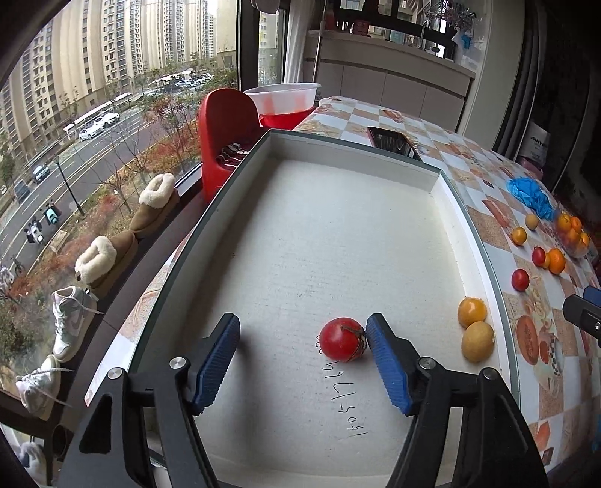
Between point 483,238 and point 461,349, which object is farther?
point 483,238

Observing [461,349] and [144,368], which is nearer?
[144,368]

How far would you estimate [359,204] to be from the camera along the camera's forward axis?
21.2 cm

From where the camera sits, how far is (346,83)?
123.0 centimetres

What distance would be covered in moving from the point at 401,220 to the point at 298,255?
0.109 metres

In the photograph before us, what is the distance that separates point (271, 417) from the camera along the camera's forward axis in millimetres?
97

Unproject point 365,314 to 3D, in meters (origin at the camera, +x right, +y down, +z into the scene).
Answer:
(0.039, 0.037, 0.140)

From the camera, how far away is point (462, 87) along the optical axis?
949mm

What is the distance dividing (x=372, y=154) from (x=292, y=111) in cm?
90.8

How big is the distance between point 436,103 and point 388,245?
1625 millimetres

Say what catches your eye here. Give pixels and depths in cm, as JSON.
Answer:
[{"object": "big white box", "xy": [338, 233], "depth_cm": 18.4}, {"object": "red fruit", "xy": [342, 339], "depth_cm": 10.9}, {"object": "orange-yellow fruit", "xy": [472, 312], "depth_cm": 12.7}, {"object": "brown fruit", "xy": [478, 341], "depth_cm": 10.7}]

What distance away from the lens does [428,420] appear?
0.047 metres

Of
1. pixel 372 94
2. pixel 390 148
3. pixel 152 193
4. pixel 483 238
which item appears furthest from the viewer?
pixel 372 94

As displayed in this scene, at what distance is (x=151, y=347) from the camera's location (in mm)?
91

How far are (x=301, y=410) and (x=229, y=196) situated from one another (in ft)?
0.496

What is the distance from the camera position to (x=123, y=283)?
1.896 ft

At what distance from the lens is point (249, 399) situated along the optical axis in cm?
10.2

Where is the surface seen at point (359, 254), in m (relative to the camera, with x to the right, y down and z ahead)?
(0.042, -0.002, 0.171)
